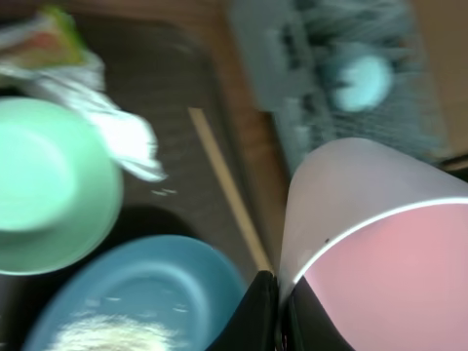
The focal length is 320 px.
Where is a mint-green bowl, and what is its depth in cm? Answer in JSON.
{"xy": [43, 179], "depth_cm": 26.0}
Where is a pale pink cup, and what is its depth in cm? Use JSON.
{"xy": [444, 279], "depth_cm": 10.5}
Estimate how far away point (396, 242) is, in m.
0.117
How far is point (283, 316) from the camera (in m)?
0.078
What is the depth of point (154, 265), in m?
0.314
